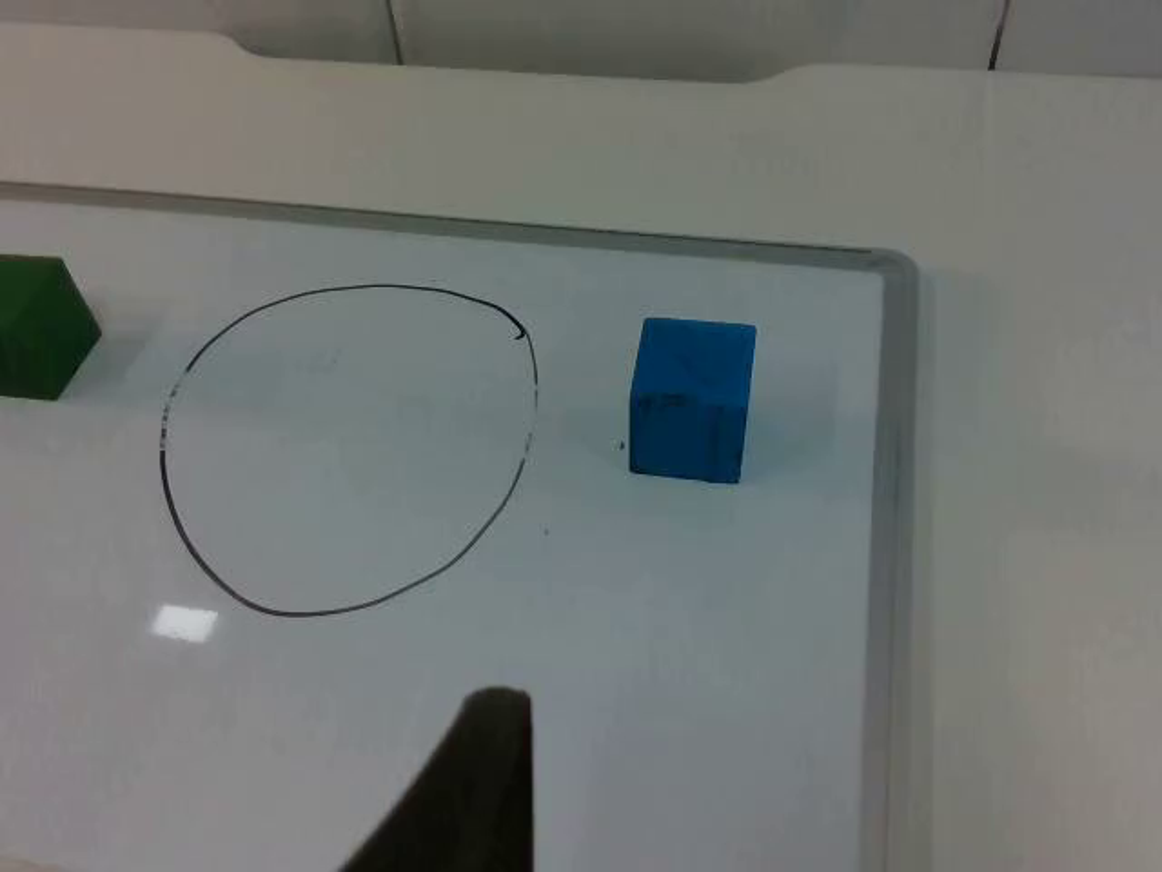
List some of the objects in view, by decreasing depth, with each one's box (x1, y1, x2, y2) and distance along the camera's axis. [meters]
whiteboard: [0, 196, 915, 872], 0.493 m
blue cube: [630, 318, 757, 483], 0.444 m

